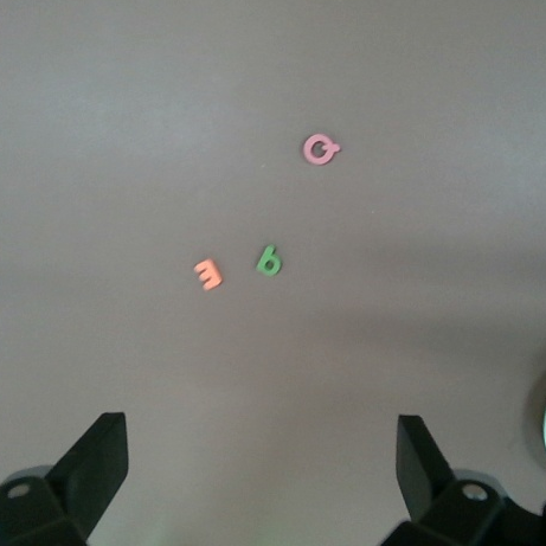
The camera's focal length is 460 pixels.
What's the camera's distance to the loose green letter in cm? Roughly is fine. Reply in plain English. In this image, the depth of the loose green letter is roughly 54 cm.
